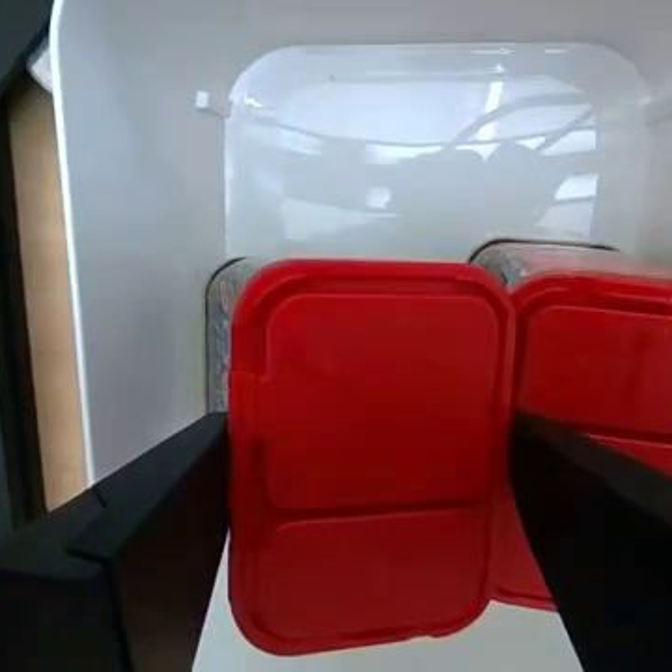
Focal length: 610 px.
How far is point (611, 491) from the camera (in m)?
0.074
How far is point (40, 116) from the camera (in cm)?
20.2
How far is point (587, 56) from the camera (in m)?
0.168
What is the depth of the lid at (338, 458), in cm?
10.1
